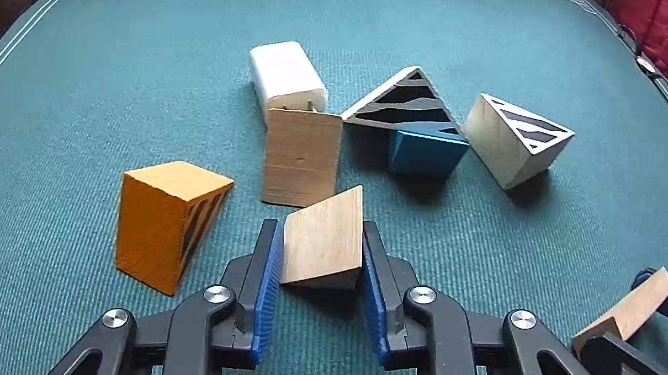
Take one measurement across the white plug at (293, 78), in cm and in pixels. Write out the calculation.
Real size ≈ 3.1 cm
Endpoints: (255, 87), (317, 73)
Apparent size = √((317 - 255)² + (87 - 73)²) = 64 px
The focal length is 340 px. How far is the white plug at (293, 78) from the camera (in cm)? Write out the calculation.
Depth = focal length × real size / apparent size = 340 × 3.1 / 64 = 16.5 cm
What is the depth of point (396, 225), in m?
0.134
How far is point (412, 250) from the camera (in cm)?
12.7
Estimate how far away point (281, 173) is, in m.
0.136
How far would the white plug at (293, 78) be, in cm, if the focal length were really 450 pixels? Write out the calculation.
Depth = focal length × real size / apparent size = 450 × 3.1 / 64 = 21.8 cm
